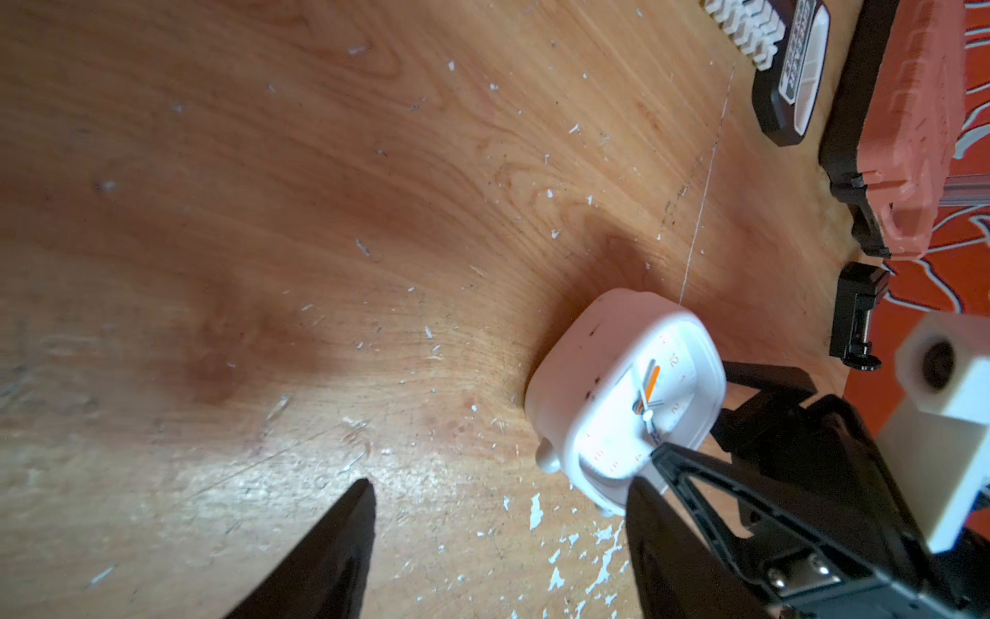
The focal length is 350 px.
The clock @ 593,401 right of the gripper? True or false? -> true
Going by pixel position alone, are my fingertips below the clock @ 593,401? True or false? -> True.
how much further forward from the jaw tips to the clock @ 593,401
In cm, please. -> 4.9 cm from the fingertips.
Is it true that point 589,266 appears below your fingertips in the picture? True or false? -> False.
